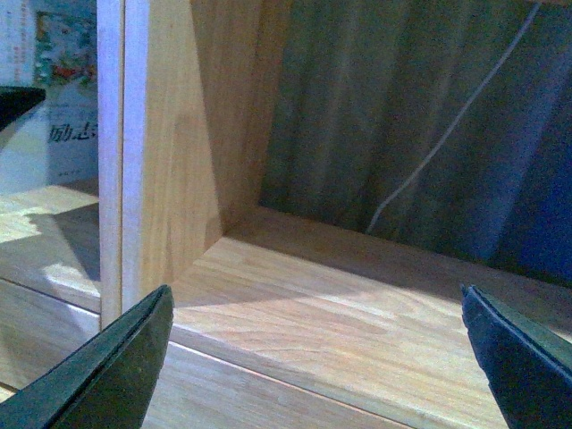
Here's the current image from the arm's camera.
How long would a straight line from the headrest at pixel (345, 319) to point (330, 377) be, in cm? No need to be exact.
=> No headrest in this image
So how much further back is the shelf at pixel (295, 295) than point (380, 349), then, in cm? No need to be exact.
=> Roughly 5 centimeters
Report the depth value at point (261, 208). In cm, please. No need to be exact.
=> Roughly 59 centimeters
